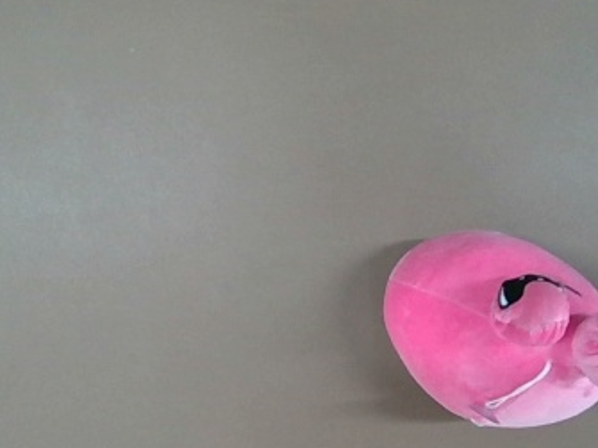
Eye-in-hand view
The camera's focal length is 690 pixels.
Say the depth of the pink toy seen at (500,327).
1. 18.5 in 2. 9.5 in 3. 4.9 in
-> 1.
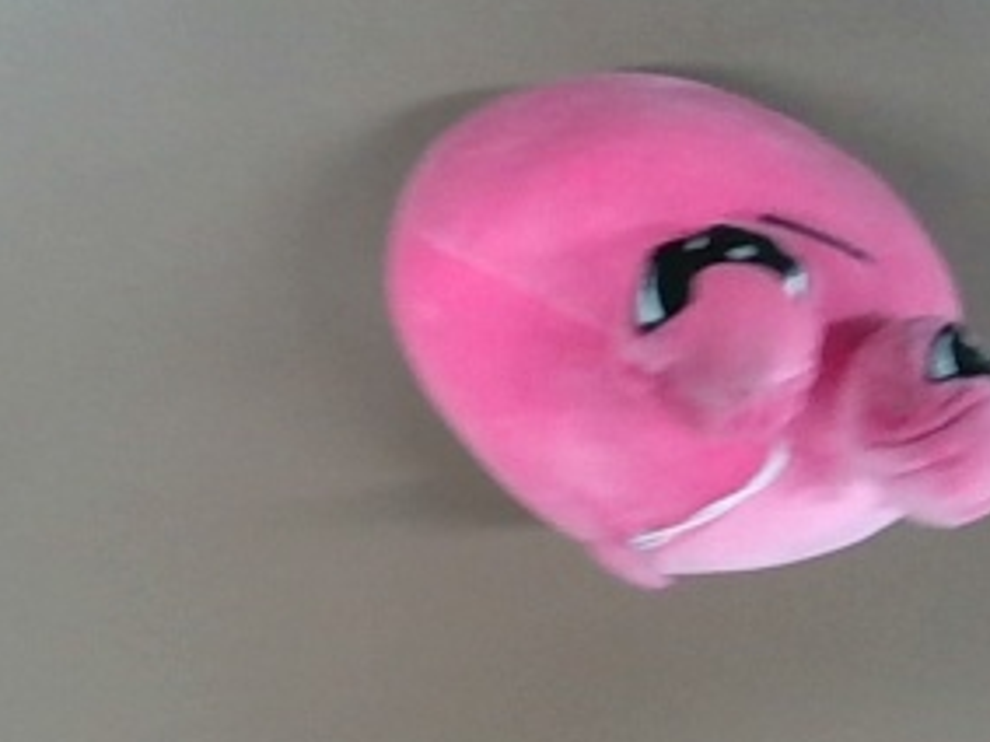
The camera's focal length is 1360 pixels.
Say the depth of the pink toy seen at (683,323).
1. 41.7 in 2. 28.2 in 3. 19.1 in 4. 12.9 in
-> 4.
